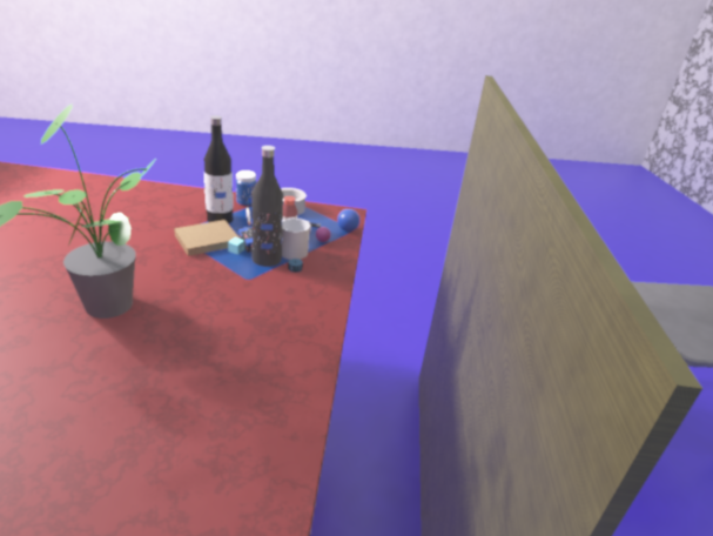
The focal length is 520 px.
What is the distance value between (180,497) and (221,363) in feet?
0.944

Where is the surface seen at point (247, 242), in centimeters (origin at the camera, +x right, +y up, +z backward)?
(-28.7, 6.7, -135.0)

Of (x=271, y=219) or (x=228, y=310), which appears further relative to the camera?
(x=271, y=219)

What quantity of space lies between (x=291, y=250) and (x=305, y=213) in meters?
0.284

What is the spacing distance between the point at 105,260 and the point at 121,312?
11.9 centimetres

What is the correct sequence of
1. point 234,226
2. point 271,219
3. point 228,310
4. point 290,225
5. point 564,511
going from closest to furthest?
point 564,511
point 228,310
point 271,219
point 290,225
point 234,226

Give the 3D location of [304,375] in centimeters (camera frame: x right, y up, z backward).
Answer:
(-10.0, -20.8, -100.1)

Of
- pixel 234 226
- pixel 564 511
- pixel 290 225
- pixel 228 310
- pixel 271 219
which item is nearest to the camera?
pixel 564 511

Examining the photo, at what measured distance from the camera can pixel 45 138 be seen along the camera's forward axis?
94.2 cm

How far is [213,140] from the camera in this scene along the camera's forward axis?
1.368 metres

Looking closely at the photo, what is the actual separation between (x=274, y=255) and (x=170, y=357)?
39.7cm

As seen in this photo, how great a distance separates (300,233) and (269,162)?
20.9 centimetres

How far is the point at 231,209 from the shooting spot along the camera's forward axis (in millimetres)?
1482

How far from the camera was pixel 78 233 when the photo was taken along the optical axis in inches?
53.70

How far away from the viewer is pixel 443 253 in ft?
9.607

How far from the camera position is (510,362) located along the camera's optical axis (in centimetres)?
84.6

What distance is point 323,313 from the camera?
1176 millimetres

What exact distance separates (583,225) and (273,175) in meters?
0.766

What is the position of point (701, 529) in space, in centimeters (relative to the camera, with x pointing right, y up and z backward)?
(106.2, -80.3, -160.4)

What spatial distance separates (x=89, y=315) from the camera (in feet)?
3.561

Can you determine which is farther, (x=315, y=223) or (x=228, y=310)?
(x=315, y=223)

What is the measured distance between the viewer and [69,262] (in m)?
1.031
